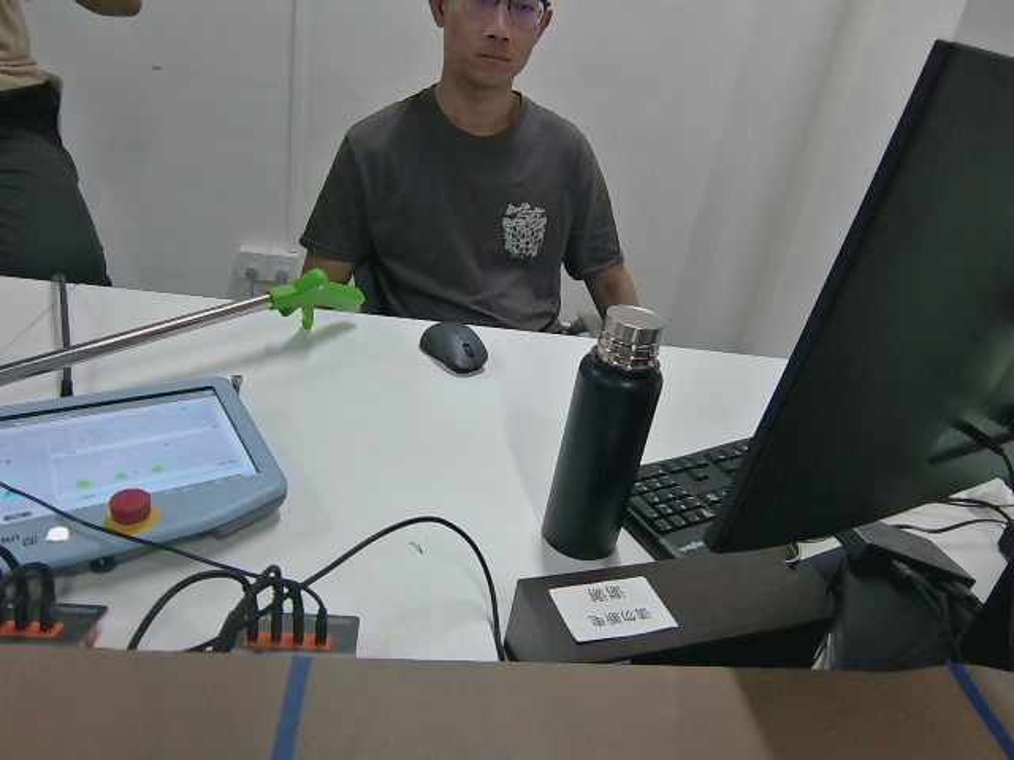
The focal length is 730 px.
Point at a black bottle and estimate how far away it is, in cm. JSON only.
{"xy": [618, 387], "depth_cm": 57.8}
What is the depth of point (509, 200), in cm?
126.4
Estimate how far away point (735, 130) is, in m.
2.218
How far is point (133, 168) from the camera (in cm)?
204.6
